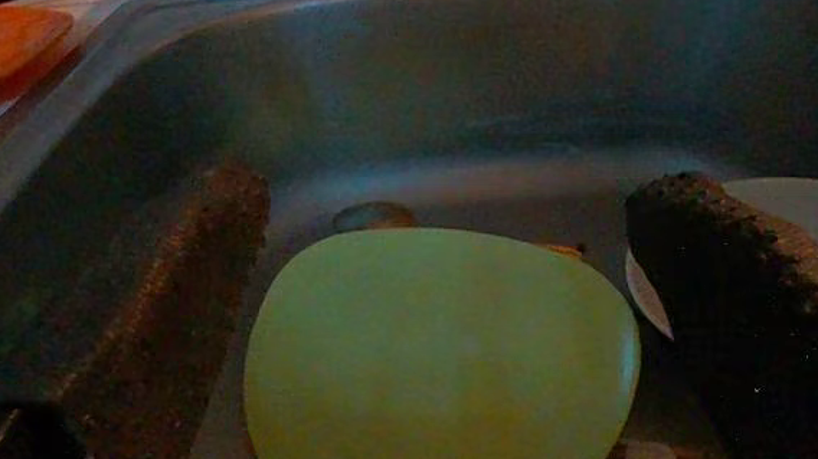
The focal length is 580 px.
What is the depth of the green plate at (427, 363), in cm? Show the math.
Actual span ≈ 22.1 cm
Opposite edges: (245, 363), (640, 363)
Apparent span = 640 - 245 = 395 px
Distance = focal length · actual span / apparent span = 580 · 22.1 / 395 = 32.5 cm
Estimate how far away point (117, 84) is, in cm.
31.6
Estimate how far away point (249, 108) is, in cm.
40.0
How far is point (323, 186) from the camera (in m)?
0.443
